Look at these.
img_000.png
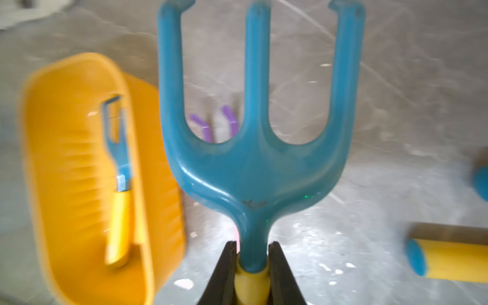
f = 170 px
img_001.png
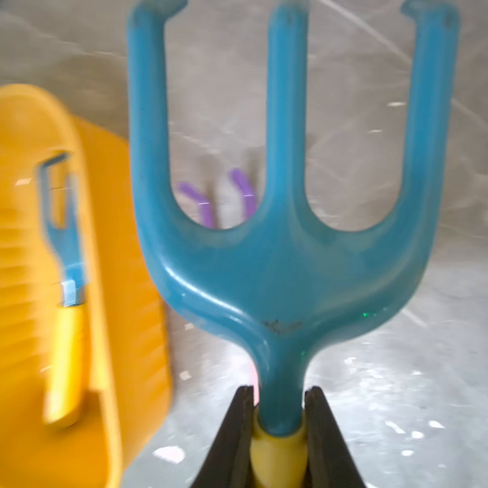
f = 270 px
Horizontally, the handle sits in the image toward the left.
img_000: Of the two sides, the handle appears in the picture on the left.
